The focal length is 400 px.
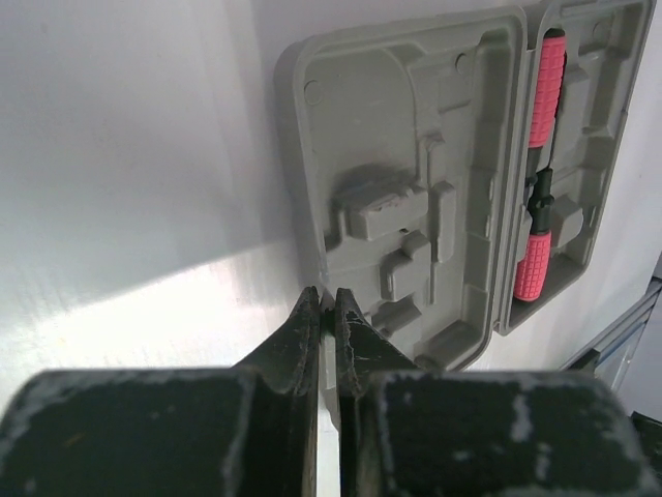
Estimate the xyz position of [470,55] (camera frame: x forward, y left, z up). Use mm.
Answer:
(174, -59, 85)

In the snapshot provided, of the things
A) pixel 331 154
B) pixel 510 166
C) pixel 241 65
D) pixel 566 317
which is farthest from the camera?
pixel 566 317

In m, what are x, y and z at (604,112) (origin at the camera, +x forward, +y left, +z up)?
(0.260, -0.177, 0.090)

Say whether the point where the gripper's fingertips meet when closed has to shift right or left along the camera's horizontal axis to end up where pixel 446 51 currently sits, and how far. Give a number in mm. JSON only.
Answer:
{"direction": "right", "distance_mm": 46}

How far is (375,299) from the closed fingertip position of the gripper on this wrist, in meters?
0.055

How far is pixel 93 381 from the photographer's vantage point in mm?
34

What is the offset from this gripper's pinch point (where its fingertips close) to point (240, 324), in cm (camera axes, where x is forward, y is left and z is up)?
(1.9, 3.7, -1.3)

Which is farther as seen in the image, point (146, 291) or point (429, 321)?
point (429, 321)

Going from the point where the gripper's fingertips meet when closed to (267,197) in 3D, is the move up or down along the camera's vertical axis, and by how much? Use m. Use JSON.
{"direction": "up", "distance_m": 0.038}

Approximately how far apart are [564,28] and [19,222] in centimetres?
25.7

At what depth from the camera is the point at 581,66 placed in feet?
0.773

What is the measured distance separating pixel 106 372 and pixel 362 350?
0.061 metres

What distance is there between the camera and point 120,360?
0.466 ft

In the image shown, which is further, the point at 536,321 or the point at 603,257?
the point at 603,257

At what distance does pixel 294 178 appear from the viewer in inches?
5.61

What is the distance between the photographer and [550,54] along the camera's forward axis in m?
0.187

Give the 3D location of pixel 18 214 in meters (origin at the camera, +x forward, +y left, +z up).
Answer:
(0.109, 0.087, 0.009)

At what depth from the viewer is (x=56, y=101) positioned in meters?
0.105

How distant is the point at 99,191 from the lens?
119mm

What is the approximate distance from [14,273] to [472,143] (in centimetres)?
19.4

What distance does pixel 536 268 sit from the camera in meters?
0.271

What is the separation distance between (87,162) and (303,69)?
2.67 inches

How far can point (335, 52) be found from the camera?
0.445ft

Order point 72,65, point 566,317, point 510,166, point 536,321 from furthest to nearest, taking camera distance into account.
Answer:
point 566,317
point 536,321
point 510,166
point 72,65

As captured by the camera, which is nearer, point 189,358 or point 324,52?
point 324,52

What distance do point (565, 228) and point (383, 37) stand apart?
0.695 feet

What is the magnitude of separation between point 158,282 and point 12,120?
0.062m
